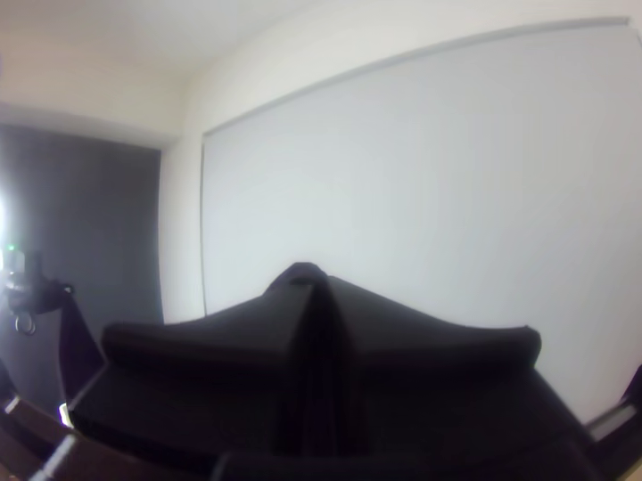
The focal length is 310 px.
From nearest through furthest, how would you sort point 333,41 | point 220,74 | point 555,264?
1. point 555,264
2. point 333,41
3. point 220,74

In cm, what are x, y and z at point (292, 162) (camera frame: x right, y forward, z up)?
(-10.4, 109.5, 28.5)

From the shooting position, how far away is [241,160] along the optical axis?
4.200 feet

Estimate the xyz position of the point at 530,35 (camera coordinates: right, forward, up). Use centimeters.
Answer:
(60.2, 56.4, 55.8)

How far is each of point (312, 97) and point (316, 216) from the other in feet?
1.46

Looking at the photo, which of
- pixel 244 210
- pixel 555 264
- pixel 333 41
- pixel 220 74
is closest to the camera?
pixel 555 264

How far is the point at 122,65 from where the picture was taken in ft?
4.02

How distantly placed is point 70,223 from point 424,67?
1.83 m

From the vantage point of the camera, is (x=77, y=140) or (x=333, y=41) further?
(x=77, y=140)

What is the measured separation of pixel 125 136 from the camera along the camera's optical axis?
1.46m

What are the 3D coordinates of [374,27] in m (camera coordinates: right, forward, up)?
(0.191, 0.870, 0.740)

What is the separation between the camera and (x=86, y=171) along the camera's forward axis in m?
1.34

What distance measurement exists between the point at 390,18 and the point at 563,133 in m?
0.69

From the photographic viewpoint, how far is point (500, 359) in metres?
0.04

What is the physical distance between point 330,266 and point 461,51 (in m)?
0.80

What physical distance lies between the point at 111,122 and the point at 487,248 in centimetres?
175.2

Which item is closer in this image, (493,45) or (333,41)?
(493,45)

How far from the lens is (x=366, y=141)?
2.987ft

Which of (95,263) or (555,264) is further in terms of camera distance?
(95,263)

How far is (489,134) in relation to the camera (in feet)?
2.24

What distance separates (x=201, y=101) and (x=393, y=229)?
133.8cm

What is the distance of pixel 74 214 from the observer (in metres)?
1.30

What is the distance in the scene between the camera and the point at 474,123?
0.70 metres
